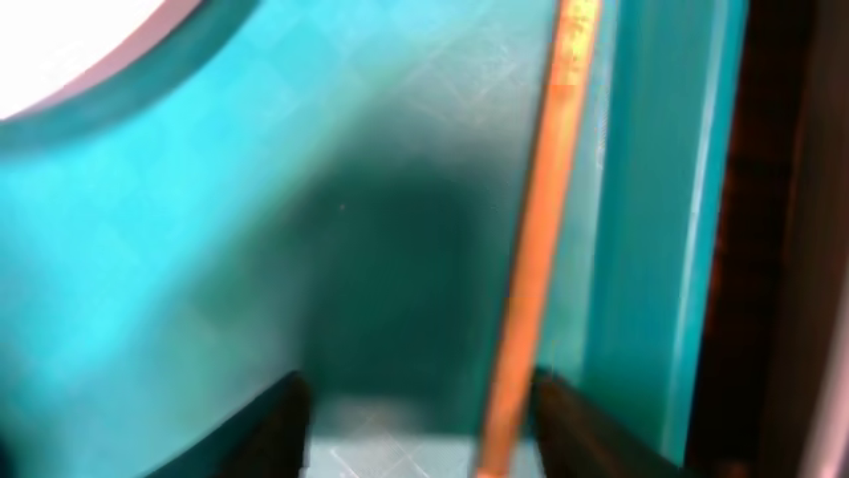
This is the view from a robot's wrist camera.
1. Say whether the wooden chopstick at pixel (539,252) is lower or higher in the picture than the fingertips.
higher
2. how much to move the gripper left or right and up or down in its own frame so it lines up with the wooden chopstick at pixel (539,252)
right: 0.026 metres / up: 0.029 metres
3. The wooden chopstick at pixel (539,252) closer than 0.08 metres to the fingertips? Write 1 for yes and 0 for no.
1
